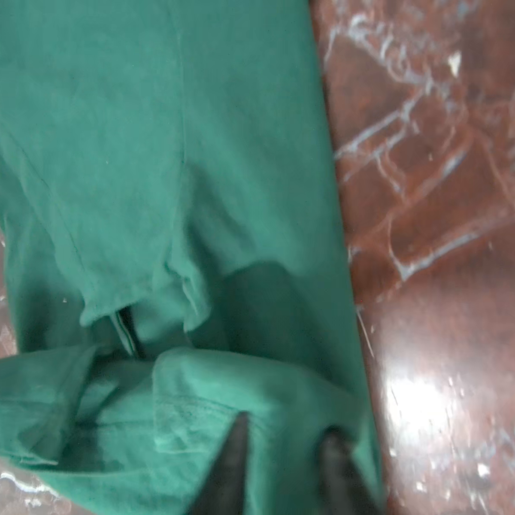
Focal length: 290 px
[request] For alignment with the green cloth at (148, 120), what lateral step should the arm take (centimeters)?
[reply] Left 6.5 centimeters.
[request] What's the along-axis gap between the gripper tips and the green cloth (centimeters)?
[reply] 10.1 centimeters.
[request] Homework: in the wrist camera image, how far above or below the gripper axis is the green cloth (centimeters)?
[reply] Up 8.0 centimeters.
